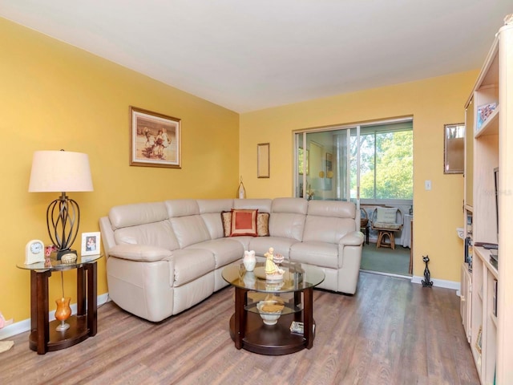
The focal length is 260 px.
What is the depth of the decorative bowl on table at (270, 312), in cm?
205.9
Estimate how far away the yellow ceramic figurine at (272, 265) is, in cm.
211.5
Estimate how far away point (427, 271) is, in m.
3.150
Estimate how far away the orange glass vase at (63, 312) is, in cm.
207.0
